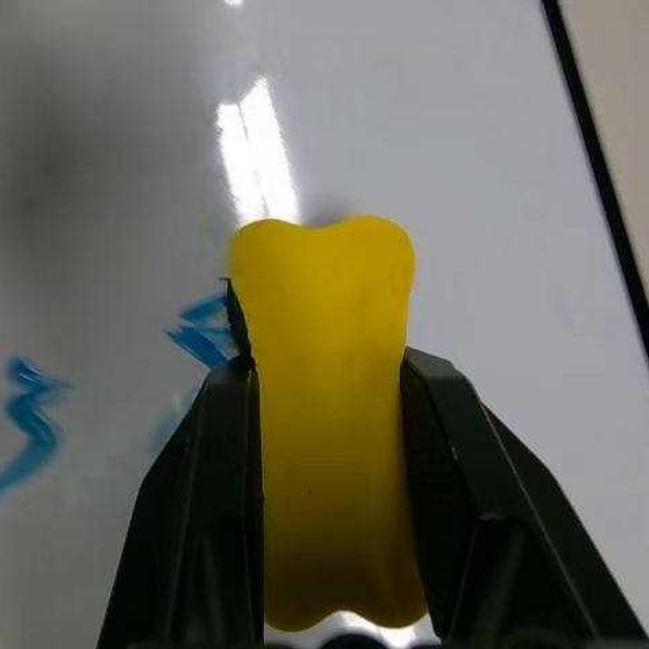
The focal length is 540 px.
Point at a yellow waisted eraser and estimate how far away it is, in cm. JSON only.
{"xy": [323, 294], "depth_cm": 8.9}
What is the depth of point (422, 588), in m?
0.079
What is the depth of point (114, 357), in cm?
11.3
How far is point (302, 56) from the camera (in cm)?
12.1
